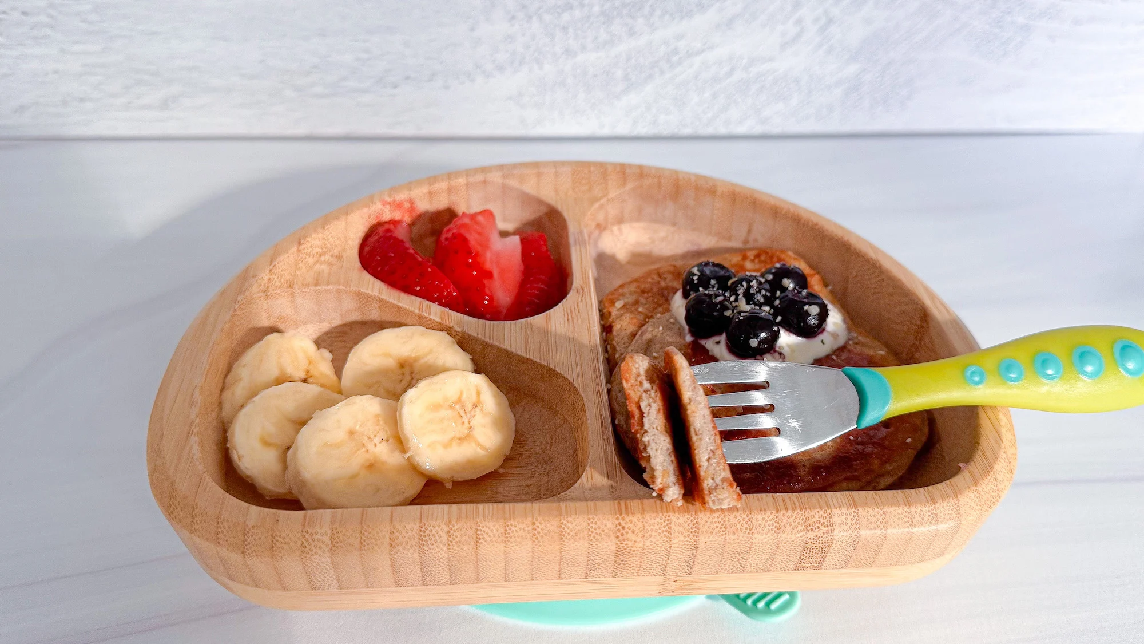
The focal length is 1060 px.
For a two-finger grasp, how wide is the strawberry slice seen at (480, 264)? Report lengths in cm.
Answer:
~2.2 cm.
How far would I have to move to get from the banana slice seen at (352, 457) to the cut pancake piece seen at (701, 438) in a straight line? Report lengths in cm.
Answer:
~8.2 cm.
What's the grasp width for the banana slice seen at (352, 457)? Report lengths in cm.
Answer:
~2.8 cm.
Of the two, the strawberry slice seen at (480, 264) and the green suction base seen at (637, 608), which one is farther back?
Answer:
The strawberry slice.
